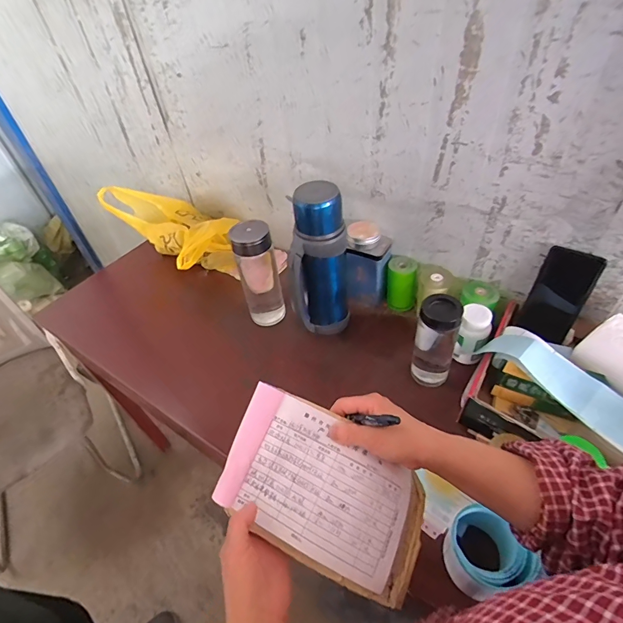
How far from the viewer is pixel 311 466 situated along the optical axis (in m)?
0.404

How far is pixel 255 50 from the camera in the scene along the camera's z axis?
26.72 inches

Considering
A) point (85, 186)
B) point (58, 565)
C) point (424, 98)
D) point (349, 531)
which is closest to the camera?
point (349, 531)

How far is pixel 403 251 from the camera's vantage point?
78.1cm

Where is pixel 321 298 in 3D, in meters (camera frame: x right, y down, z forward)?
(0.020, -0.025, 0.735)

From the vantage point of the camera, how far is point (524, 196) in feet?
1.904

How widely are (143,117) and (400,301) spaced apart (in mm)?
798

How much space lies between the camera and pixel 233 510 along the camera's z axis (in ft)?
1.317

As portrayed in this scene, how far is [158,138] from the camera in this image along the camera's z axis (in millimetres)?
997

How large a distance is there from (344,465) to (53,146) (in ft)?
5.177

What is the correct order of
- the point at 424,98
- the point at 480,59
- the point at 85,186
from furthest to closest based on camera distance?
the point at 85,186
the point at 424,98
the point at 480,59

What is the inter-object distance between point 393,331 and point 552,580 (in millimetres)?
548

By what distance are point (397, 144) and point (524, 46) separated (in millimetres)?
216

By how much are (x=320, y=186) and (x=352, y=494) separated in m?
0.457

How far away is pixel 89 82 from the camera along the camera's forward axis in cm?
100.2

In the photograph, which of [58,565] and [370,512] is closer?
[370,512]

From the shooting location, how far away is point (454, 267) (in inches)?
28.88

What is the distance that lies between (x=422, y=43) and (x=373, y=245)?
329 mm

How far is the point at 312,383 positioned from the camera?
0.762 meters

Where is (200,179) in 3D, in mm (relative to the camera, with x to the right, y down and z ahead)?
(-294, -351, 1011)

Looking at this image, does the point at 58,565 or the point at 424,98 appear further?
the point at 58,565

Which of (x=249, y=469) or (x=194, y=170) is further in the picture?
(x=194, y=170)

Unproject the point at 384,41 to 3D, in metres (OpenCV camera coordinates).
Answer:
(0.105, -0.387, 0.547)
